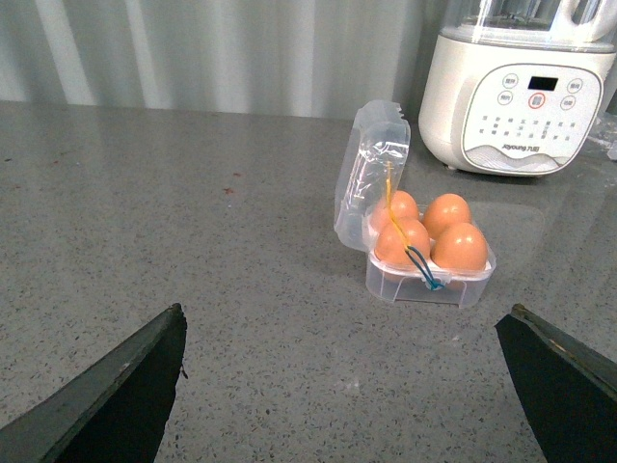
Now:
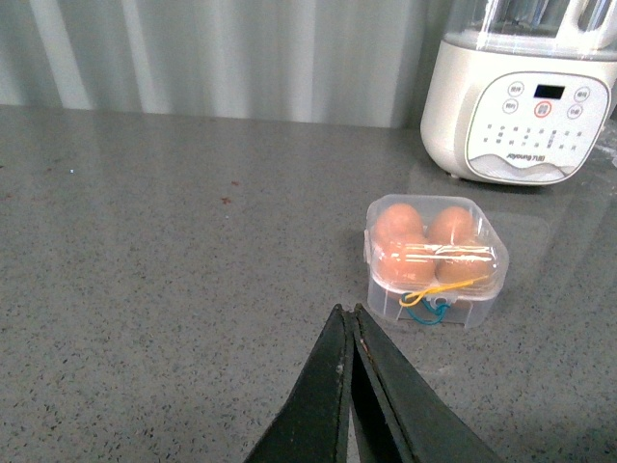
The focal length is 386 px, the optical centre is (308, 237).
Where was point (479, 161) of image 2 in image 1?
[475, 152]
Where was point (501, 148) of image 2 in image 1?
[497, 139]
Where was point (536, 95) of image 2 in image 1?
[530, 86]
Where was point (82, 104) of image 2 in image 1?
[86, 100]
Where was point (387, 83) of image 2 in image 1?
[385, 78]
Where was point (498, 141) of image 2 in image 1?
[494, 132]
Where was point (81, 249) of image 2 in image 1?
[89, 236]
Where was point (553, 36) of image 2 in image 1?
[547, 29]
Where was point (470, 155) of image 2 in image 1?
[467, 146]
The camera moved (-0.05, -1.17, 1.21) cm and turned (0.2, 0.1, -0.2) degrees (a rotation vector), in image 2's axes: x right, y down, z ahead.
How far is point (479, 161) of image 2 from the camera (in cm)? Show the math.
Same point in image 1: (475, 152)
Lens distortion: small
Corrected for the turn = (475, 152) rotated by (-0.2, -0.1, 0.2) degrees = (474, 154)
Parallax in y = 154 − 161 = -7 px, too small to triangulate
Depth ≈ 48.0 cm
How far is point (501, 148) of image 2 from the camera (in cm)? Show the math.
Same point in image 1: (497, 139)
Lens distortion: small
Corrected for the turn = (497, 139) rotated by (-0.2, -0.1, 0.2) degrees = (496, 141)
Parallax in y = 141 − 148 = -7 px, too small to triangulate
Depth ≈ 46.7 cm
